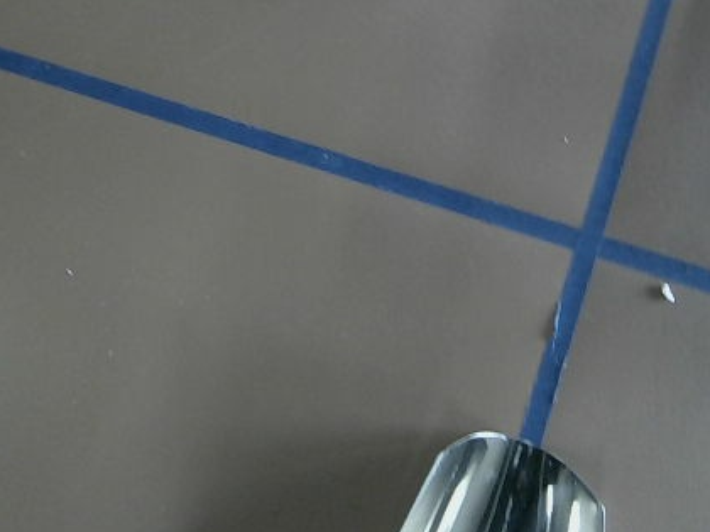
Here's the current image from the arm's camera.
What's the camera's distance to the spot at (225, 92)? Answer in metres.
Roughly 0.363 m
I'd like the distance from the camera to the spot at (60, 24). Answer in metres.
Roughly 0.374 m
Could you work out the distance between the spot at (573, 311) and the spot at (76, 465)? Answer in metres.
Roughly 0.227 m
Determine whether the spot at (161, 328) is positioned at a distance of less than 0.19 m from the camera. (yes/no)
No
Guess how far the spot at (573, 311) is from the lens. Answer in metres.
Roughly 0.338 m
how far apart the spot at (60, 24) and the spot at (161, 328)
Answer in metres.
Roughly 0.152 m
how far away is the spot at (661, 338) from the camera in this shot
Answer in metres.
Roughly 0.333 m
